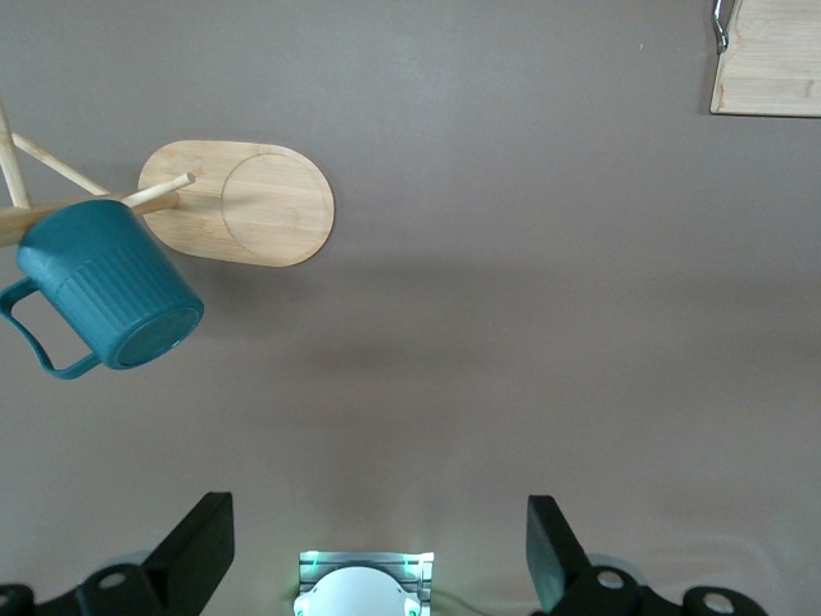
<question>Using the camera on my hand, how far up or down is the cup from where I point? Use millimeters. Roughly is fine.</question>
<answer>86 mm up</answer>
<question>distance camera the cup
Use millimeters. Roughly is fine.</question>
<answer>322 mm</answer>
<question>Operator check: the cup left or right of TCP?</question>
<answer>left</answer>
